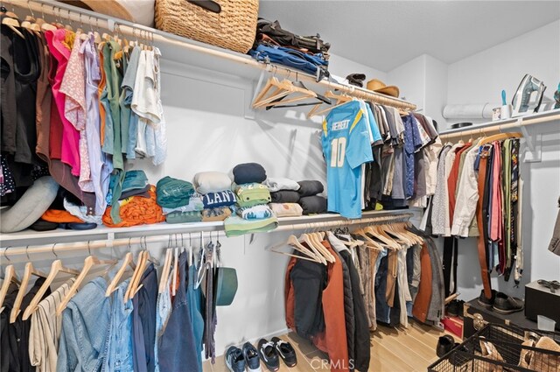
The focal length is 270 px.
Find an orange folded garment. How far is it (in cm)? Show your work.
Location: (136, 211)
Edge pixels: (103, 221), (160, 207)
Span in the image = sqrt((160 - 103)**2 + (221 - 207)**2) = 59 px
Real span ~ 26.4 cm
Distance = focal length * real span / span in the image = 270 * 26.4 / 59 = 120.8 cm
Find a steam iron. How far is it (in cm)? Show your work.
Location: (528, 95)
Edge pixels: (517, 115), (536, 79)
Span in the image = sqrt((536 - 517)**2 + (115 - 79)**2) = 41 px
Real span ~ 26.4 cm
Distance = focal length * real span / span in the image = 270 * 26.4 / 41 = 173.9 cm
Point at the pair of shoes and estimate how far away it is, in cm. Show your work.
Location: (500, 303)
Edge pixels: (478, 298), (522, 306)
Span in the image = sqrt((522 - 478)**2 + (306 - 298)**2) = 45 px
Real span ~ 27.6 cm
Distance = focal length * real span / span in the image = 270 * 27.6 / 45 = 165.6 cm
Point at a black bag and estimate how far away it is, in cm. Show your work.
Location: (290, 38)
Edge pixels: (256, 27), (328, 50)
Span in the image = sqrt((328 - 256)**2 + (50 - 27)**2) = 76 px
Real span ~ 41.9 cm
Distance = focal length * real span / span in the image = 270 * 41.9 / 76 = 148.9 cm
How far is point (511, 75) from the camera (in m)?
1.968
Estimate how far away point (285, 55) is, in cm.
146.4
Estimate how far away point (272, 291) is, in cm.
184.2
